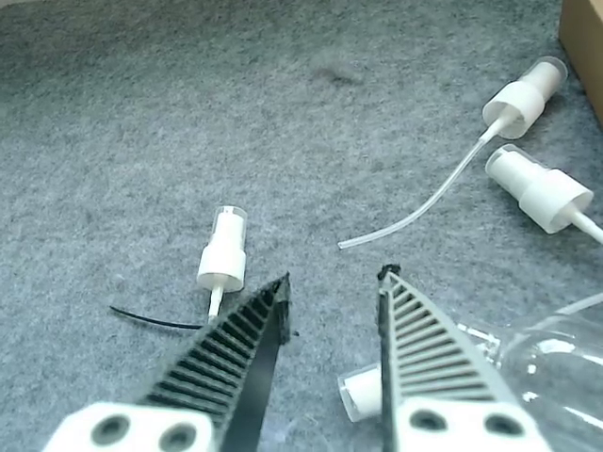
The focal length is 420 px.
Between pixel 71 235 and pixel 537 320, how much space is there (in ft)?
0.860

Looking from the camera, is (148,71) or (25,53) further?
(25,53)

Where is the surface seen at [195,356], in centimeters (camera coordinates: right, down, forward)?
(-2.4, 3.0, 9.6)

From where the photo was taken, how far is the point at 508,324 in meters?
0.173

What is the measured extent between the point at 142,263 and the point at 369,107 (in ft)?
0.525

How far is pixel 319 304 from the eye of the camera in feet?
0.657

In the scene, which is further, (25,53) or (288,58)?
(25,53)

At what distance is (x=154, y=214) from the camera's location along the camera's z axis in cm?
25.9

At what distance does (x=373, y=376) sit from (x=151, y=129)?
0.230m

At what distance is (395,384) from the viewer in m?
0.092

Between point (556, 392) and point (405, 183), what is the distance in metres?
0.112

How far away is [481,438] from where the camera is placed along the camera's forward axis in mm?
72

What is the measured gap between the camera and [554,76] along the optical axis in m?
0.209

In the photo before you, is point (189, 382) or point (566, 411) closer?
point (189, 382)

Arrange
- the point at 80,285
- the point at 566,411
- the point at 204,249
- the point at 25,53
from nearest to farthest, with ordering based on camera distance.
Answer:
the point at 566,411
the point at 204,249
the point at 80,285
the point at 25,53

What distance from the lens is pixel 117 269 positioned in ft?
0.807

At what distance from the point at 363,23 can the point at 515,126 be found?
13.9 cm

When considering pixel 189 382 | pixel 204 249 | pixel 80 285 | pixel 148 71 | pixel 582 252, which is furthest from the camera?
pixel 148 71

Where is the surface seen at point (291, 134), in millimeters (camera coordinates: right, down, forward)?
(-6, -56, 260)

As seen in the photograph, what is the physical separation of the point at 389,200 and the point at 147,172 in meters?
0.160

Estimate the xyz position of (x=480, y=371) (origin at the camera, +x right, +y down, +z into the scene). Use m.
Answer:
(0.038, 0.031, 0.092)

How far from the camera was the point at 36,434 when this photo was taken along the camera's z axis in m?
0.208

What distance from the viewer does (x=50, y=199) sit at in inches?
11.56
